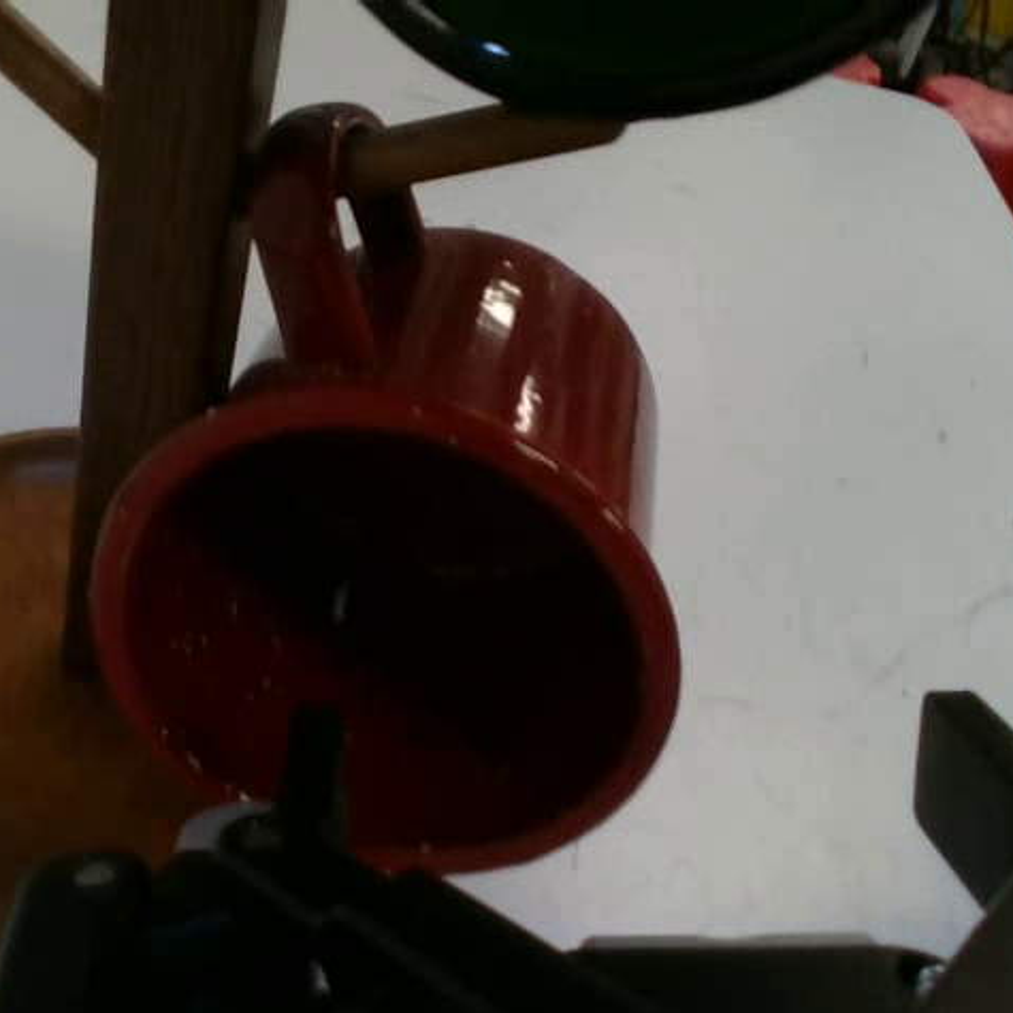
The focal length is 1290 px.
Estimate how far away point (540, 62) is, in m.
0.160
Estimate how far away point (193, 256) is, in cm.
22.4
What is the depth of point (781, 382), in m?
0.487
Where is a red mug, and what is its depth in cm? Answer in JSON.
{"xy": [397, 532], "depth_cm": 28.4}
